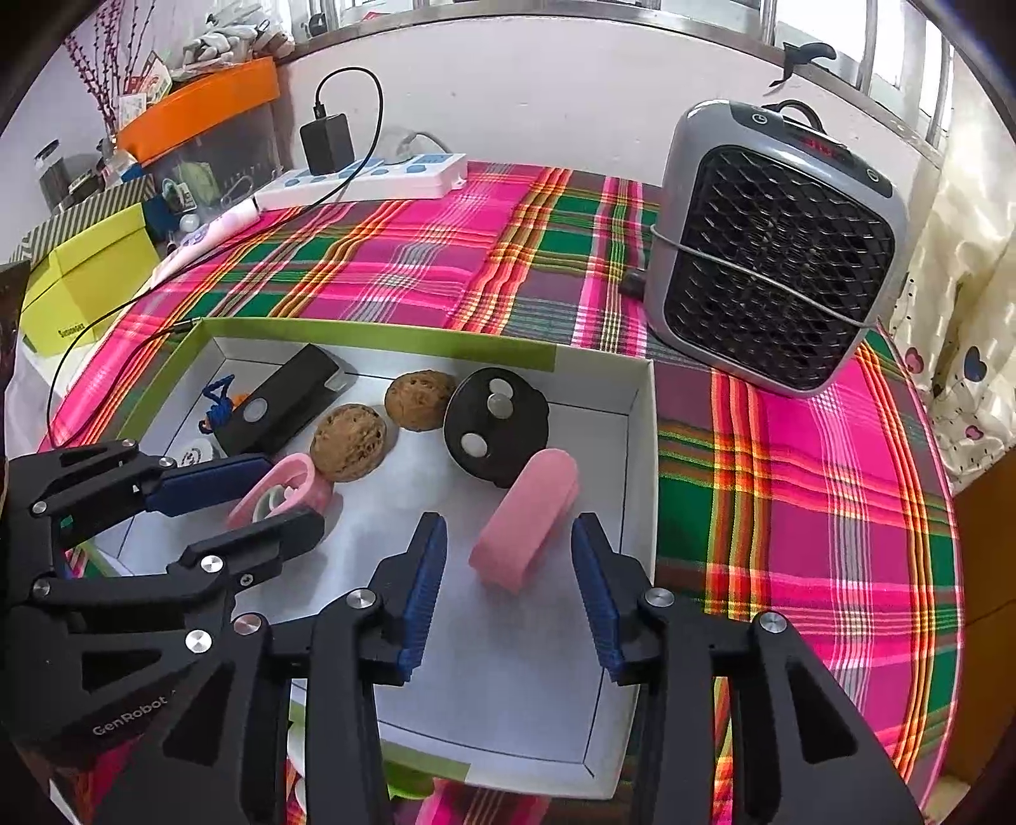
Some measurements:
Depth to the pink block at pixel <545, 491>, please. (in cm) Somewhere near 12.2 cm.
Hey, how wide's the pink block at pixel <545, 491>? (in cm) It's about 1.8 cm across.
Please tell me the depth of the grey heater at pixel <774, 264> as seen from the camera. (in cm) 12.3 cm.
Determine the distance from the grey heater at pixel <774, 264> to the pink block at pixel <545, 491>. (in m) Best guess: 0.131 m.
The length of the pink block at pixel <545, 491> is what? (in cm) It measures roughly 5.0 cm.
